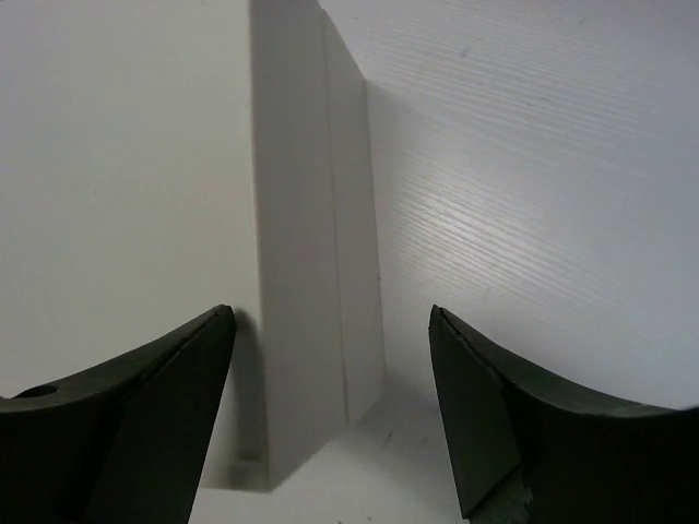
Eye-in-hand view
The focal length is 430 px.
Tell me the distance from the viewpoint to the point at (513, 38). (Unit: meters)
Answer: The depth is 0.281 m.
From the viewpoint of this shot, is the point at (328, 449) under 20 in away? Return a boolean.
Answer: True
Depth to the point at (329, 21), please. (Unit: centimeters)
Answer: 24.3 cm.
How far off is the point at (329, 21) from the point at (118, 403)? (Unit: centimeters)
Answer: I get 23.8 cm.
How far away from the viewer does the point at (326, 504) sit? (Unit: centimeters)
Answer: Depth: 29.8 cm.
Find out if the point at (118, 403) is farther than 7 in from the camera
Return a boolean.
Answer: False
